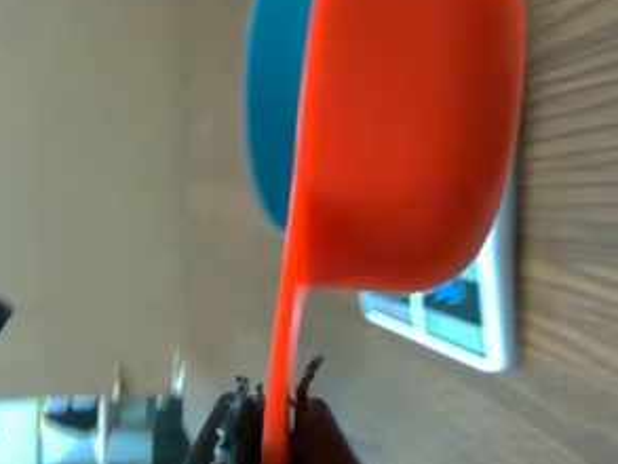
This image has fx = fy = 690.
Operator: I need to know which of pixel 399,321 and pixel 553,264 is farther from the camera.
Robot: Pixel 399,321
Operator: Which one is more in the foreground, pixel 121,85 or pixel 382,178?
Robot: Pixel 382,178
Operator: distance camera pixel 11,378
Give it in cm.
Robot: 107.9 centimetres
